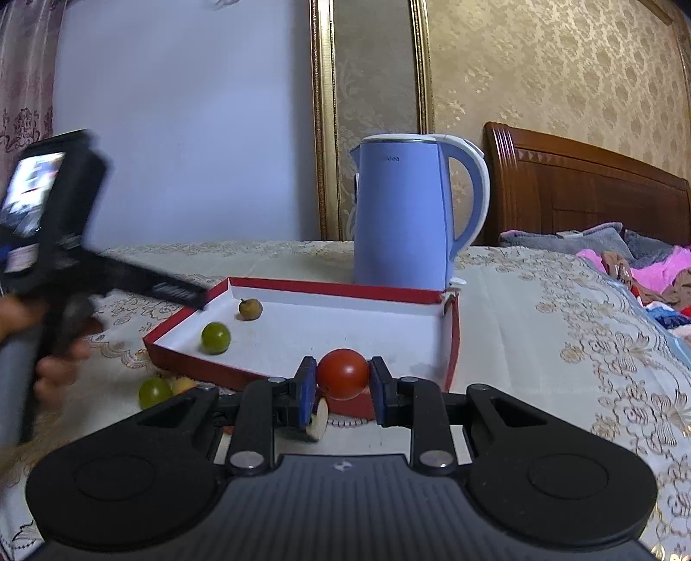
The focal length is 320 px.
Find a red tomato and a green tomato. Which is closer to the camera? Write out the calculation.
Red tomato: at (341, 369), depth ≈ 12.9 cm
Green tomato: at (214, 335), depth ≈ 32.7 cm
Compare the depths: 12.9 < 32.7
Closer: red tomato
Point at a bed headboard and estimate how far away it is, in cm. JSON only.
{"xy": [550, 184], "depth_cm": 104.0}
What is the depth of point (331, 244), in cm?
72.9
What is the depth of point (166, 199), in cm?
111.8
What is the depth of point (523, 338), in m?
0.336
